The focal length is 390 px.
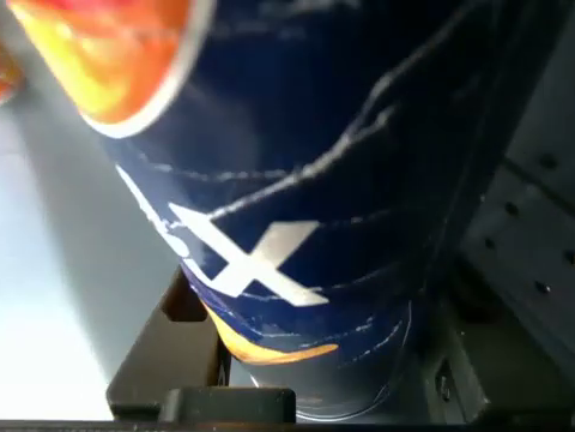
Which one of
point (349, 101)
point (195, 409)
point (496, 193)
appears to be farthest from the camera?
point (496, 193)

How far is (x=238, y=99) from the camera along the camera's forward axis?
1.39 inches

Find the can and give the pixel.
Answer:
(306,216)

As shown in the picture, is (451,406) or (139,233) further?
(139,233)

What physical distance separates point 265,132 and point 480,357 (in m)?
0.064

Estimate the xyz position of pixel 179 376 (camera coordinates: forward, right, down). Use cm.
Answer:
(7.5, -2.1, 3.1)

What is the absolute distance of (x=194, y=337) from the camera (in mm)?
83

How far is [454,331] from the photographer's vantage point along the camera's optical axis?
80 mm

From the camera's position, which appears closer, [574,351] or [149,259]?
[574,351]

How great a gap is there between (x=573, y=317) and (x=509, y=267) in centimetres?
2.8

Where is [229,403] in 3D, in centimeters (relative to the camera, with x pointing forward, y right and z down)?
(6.7, -1.0, 3.2)

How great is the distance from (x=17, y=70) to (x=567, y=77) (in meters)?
0.333

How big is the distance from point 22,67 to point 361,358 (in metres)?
0.338

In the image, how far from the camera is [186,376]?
76 millimetres

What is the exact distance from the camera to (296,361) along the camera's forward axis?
77 millimetres

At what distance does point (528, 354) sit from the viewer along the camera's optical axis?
0.248 feet

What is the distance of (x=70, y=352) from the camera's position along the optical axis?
0.195 meters

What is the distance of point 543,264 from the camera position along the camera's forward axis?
149 millimetres
